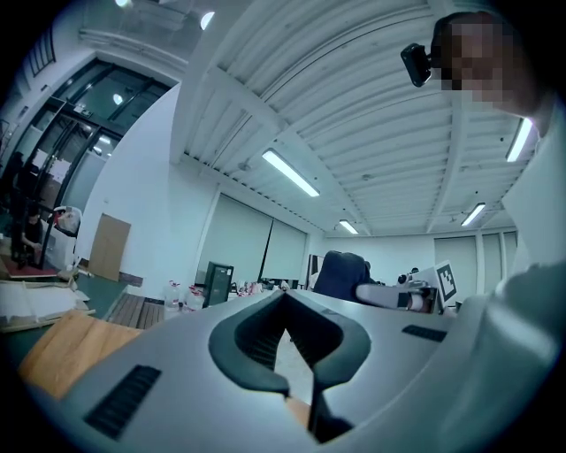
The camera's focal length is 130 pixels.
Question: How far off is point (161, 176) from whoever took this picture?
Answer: Roughly 6.6 feet

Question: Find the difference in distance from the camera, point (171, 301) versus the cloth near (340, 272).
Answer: Roughly 5.3 feet

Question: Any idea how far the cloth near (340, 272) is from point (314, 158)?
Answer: Roughly 6.8 feet

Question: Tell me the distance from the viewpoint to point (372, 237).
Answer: Roughly 14.2 feet

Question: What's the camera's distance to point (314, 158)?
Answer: Roughly 6.2 feet

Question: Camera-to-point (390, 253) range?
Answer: Roughly 12.2 feet

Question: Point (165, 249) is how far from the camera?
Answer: Roughly 6.7 feet

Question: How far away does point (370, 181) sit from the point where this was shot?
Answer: Roughly 7.1 feet

